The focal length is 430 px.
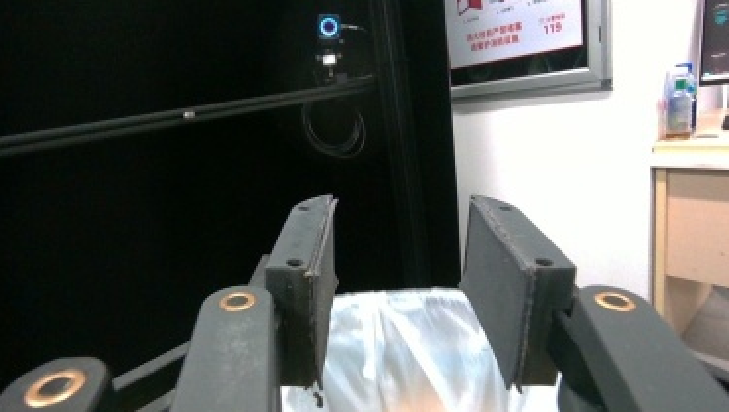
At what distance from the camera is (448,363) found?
322mm

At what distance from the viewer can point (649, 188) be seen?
4.157 ft

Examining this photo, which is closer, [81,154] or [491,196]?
[81,154]

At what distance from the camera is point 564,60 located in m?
1.311

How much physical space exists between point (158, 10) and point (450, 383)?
113.8 cm

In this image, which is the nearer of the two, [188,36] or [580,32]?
[188,36]

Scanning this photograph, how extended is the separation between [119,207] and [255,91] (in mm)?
488

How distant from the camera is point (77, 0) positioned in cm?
96.4

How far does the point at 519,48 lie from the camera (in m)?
1.403

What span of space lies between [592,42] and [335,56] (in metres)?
0.776

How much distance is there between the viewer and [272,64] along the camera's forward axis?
1.285 m

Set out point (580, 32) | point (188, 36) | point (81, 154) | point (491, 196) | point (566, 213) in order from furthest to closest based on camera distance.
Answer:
point (491, 196) → point (566, 213) → point (580, 32) → point (188, 36) → point (81, 154)

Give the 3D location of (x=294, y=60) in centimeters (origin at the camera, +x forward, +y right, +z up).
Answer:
(132.7, -21.8, 45.4)

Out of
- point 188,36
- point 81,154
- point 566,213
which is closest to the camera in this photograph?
point 81,154

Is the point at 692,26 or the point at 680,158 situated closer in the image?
the point at 680,158

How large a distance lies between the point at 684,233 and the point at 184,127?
1.452 m

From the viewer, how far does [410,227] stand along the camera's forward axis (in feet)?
5.037

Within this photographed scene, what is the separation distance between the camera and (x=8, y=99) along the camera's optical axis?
910mm

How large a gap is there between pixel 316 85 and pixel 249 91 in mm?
235

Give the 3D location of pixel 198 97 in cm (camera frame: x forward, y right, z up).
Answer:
(115.8, -45.2, 29.5)

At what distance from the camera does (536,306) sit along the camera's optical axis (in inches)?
3.02

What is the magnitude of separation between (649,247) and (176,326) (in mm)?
1437

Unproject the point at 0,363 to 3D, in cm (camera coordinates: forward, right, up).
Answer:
(97.4, -82.9, -35.9)
